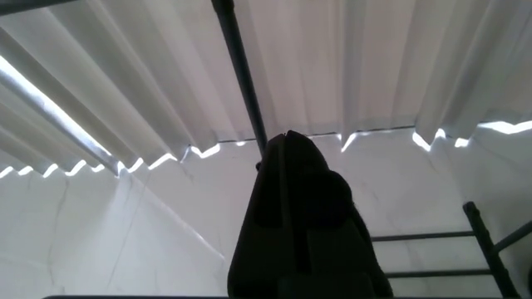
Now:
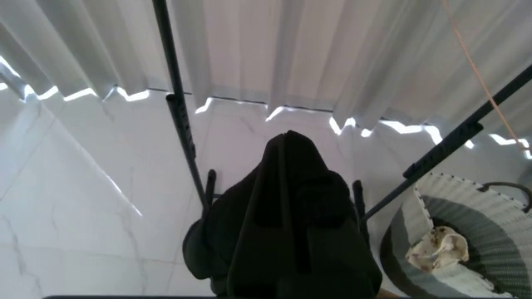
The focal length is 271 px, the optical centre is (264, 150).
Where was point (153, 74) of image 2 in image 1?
[221, 127]
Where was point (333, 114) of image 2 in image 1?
[416, 129]
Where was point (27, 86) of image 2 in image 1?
[119, 163]
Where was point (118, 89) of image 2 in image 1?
[192, 148]
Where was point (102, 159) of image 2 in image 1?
[190, 220]
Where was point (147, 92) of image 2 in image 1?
[218, 146]
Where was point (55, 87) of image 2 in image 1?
[140, 159]
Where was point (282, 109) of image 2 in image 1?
[355, 135]
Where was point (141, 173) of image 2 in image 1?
[228, 228]
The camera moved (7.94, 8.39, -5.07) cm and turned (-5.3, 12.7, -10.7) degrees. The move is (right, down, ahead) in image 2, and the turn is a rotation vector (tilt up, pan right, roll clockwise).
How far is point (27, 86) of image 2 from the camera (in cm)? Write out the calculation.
In image 1: (119, 163)
Lens distortion: small
With the camera's turn undone = (119, 163) rotated by (5.3, -12.7, 10.7) degrees = (32, 100)
Disparity in y = 100 - 86 = 14 px
Pixels from centre = 100 - 150 = -50 px
Depth = (focal length × move down - pixels from centre × move ahead) / disparity = (271 × 8.39 - (-50) × (-5.07)) / 14 = (2273.69 - 253.5) / 14 = 2020.19 / 14 = 144.3 cm
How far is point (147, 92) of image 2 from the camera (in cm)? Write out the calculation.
In image 1: (218, 146)
Lens distortion: small
With the camera's turn undone = (218, 146) rotated by (5.3, -12.7, 10.7) degrees = (157, 105)
Disparity in y = 105 - 92 = 13 px
Pixels from centre = 105 - 150 = -45 px
Depth = (focal length × move down - pixels from centre × move ahead) / disparity = (271 × 8.39 - (-45) × (-5.07)) / 13 = (2273.69 - 228.15) / 13 = 2045.54 / 13 = 157.3 cm
